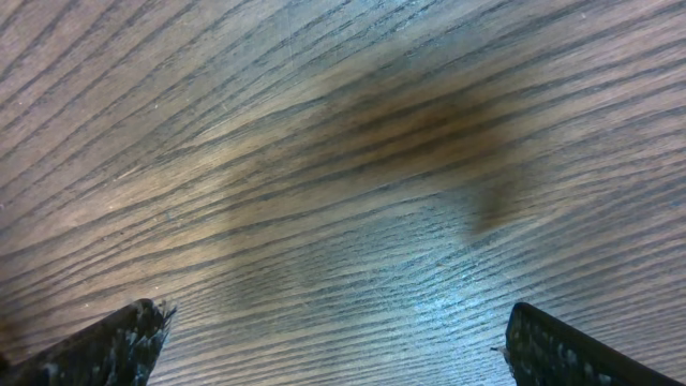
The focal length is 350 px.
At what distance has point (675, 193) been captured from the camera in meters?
0.106

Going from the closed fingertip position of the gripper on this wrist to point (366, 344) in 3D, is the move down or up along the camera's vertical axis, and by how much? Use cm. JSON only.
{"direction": "down", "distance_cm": 2.8}

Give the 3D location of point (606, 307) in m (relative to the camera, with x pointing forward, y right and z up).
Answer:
(0.121, 0.093, -0.041)

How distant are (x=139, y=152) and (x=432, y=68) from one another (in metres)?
0.109

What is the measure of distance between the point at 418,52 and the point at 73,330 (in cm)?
20.0

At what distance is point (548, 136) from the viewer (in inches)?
4.20

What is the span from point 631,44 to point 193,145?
0.459 ft

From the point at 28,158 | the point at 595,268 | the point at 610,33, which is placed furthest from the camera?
the point at 28,158

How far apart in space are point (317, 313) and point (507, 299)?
73 mm

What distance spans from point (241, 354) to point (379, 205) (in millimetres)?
95

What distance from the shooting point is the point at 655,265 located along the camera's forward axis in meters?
0.114

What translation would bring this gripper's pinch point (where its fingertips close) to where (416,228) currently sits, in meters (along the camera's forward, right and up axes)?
(0.028, 0.027, 0.022)

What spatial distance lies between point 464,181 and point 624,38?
0.058 m

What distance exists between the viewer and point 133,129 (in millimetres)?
128

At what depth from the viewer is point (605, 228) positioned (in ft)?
0.370

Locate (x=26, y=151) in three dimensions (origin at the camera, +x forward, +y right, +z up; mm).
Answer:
(139, -127, 16)

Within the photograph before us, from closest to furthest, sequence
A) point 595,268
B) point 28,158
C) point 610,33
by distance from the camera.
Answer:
1. point 610,33
2. point 595,268
3. point 28,158

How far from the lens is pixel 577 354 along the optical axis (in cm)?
6.9

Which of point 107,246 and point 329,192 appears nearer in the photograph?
point 329,192

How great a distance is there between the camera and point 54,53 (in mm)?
124

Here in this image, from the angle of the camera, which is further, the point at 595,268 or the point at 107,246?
the point at 107,246

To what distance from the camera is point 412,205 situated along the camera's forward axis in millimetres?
121

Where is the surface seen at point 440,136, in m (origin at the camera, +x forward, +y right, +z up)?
(0.112, 0.032, 0.018)

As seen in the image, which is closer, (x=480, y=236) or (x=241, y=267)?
(x=480, y=236)

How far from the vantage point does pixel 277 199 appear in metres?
0.128

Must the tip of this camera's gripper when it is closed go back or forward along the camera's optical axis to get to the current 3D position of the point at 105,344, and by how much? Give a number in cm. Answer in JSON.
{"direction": "back", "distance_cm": 2.4}

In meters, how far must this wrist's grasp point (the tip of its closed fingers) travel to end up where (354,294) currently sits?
0.042
